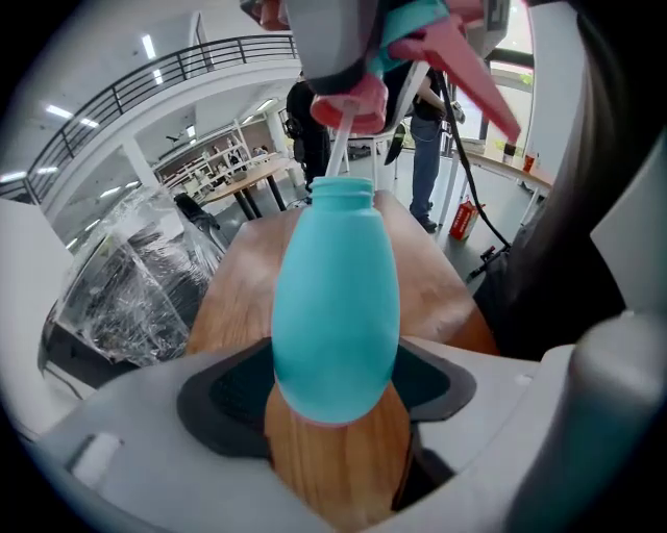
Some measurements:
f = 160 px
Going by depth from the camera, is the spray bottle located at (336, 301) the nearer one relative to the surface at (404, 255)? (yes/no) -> Yes
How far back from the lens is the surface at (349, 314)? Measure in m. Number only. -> 0.058
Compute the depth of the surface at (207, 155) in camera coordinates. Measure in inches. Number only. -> 95.3
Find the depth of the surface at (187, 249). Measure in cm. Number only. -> 43.0
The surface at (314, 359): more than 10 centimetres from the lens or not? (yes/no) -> No
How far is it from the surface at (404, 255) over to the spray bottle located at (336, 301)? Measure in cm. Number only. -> 30.6
